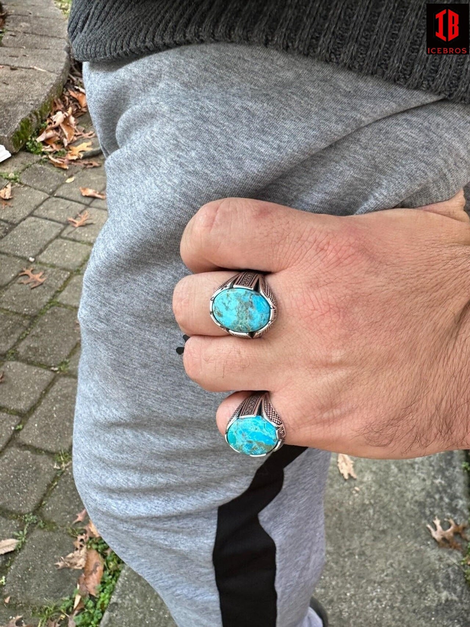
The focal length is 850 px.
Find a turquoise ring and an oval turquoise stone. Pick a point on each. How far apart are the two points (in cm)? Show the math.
Turquoise ring: at (243, 305), depth: about 25.4 cm
Oval turquoise stone: at (241, 310), depth: about 25.4 cm
Offset across the image: about 0.2 cm
Depth offset = 25.4 - 25.4 = 0.0 cm
Total distance = sqrt(offset across the image^2 + depth offset^2) = sqrt(0.2^2 + 0.0^2) = 0.2 cm
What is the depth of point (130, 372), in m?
0.304
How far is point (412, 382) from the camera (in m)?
0.260
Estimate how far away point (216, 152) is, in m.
0.269
